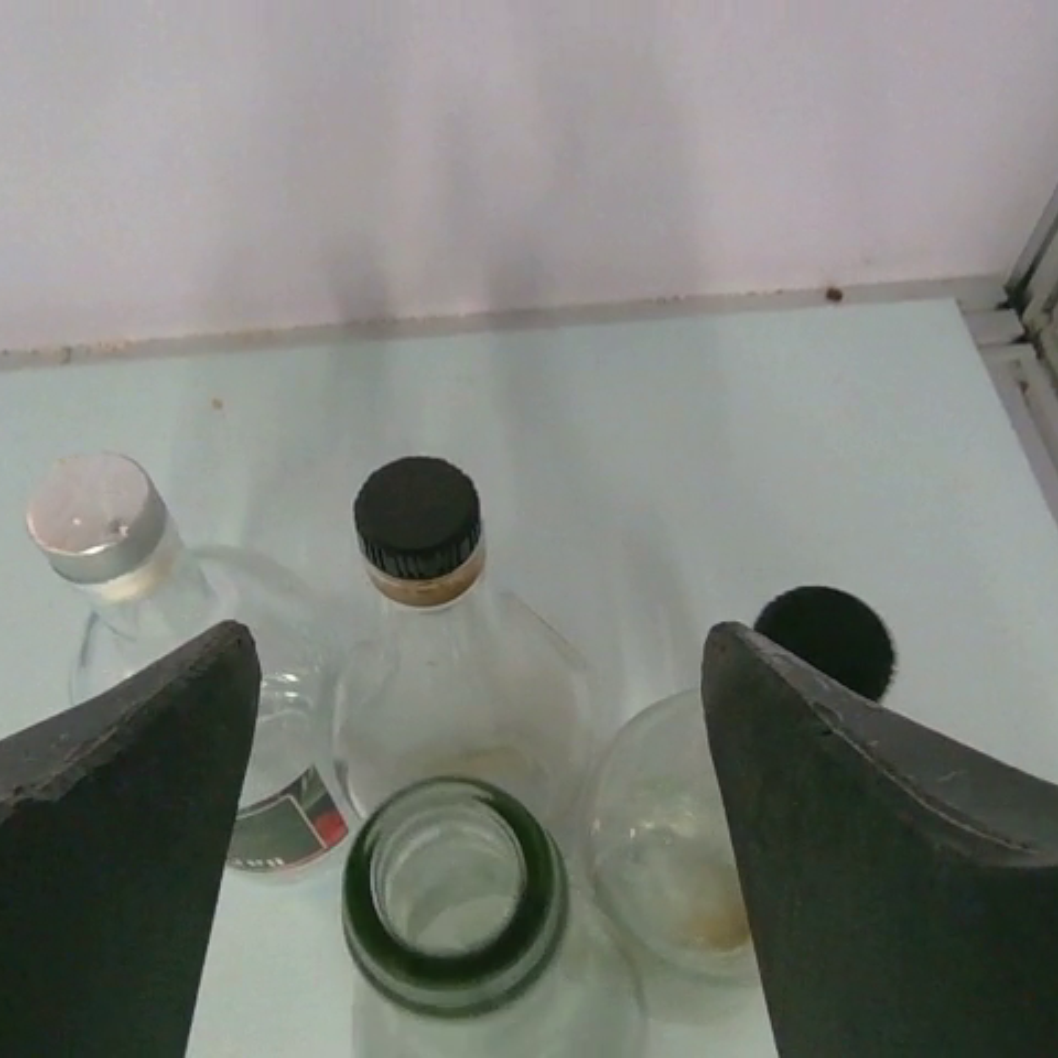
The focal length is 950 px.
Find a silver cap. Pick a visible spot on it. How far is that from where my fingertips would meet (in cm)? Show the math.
Where the fingertips would meet: pixel (475, 645), depth ≈ 14.9 cm
Silver cap: pixel (98, 508), depth ≈ 24.6 cm
Forward = object depth - fingertip depth = 24.6 - 14.9 = 9.7 cm
Right of the fingertips ≈ -9.8 cm
Down from the fingertips ≈ -2.4 cm
Total distance = √(forward² + right² + down²) = √(9.7² + (-9.8)² + (-2.4)²) = 14.0 cm
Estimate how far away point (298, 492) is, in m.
0.533
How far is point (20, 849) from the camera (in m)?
0.076
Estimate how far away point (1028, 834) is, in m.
0.068
